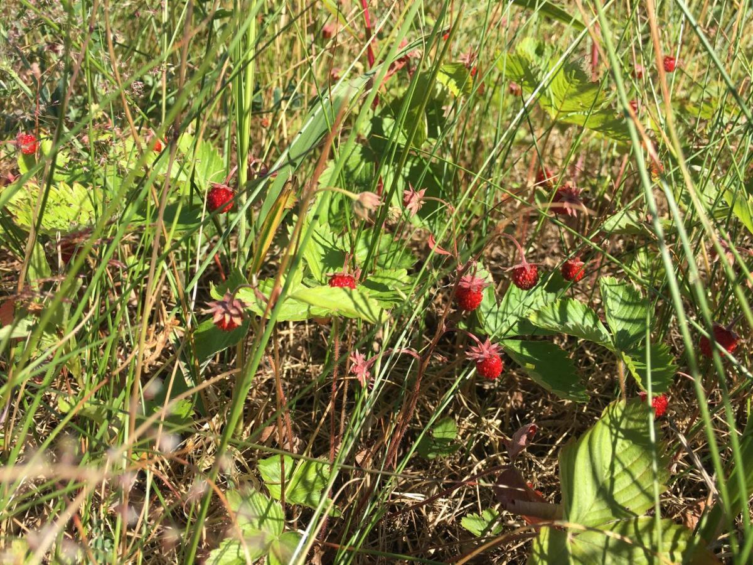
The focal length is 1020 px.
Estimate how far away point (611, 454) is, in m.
0.329
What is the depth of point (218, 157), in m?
0.423
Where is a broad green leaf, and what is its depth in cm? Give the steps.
Location: (610, 467)
Opposite edges: (583, 524), (640, 402)
Span in pixels = sqrt((640 - 583)^2 + (524 - 402)^2) = 135 px
Physical span: about 4.3 cm
Depth = focal length * physical span / span in pixels = 1020 * 4.3 / 135 = 32.5 cm
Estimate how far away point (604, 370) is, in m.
0.439
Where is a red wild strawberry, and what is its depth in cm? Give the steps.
Location: (523, 270)
Opposite edges: (511, 236), (529, 289)
Span in pixels = sqrt((529 - 511)^2 + (289 - 236)^2) = 56 px
Physical span: about 2.0 cm
Depth = focal length * physical span / span in pixels = 1020 * 2.0 / 56 = 36.4 cm
